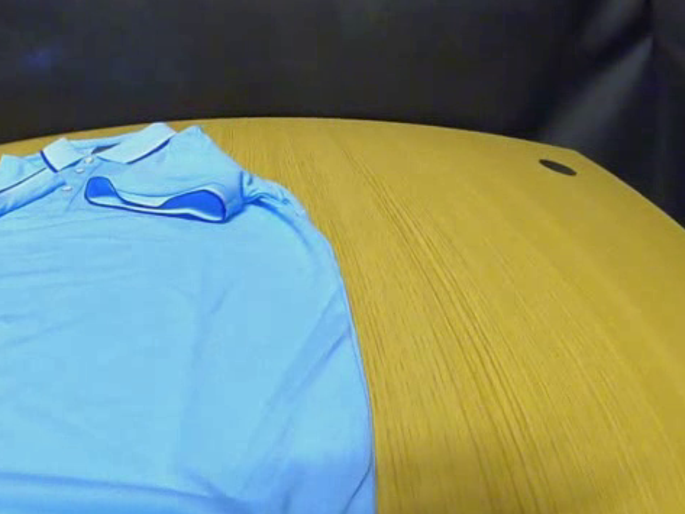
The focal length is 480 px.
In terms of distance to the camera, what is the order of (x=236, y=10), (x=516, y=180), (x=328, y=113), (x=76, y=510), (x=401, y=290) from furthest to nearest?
(x=328, y=113), (x=236, y=10), (x=516, y=180), (x=401, y=290), (x=76, y=510)

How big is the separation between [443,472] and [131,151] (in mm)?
460

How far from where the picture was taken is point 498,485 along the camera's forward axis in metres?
0.15

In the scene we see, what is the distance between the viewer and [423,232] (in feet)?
1.11

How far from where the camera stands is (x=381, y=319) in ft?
0.78

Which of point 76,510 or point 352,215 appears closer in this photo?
point 76,510

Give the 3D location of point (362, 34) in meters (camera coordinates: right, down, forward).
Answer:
(0.057, -0.375, 0.616)

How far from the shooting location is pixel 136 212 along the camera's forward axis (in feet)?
1.11

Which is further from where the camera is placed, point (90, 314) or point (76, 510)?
point (90, 314)

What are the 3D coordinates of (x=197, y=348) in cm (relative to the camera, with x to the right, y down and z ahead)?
(-6.7, 4.8, 20.5)

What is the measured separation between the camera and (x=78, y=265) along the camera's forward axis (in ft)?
0.86

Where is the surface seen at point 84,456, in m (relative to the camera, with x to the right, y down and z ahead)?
(-0.095, 0.084, 0.139)

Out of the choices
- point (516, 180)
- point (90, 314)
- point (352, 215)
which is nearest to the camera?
point (90, 314)

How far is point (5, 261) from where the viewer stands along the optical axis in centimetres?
25.9

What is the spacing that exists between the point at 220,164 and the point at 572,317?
1.091ft

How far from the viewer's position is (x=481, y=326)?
24.2 cm

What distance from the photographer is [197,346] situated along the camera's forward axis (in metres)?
0.21

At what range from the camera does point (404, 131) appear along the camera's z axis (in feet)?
2.09

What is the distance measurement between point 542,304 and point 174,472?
9.22 inches

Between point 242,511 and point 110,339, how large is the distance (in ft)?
0.40

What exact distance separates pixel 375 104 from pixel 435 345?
0.56 meters

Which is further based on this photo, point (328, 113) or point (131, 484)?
point (328, 113)

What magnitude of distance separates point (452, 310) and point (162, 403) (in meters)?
0.16
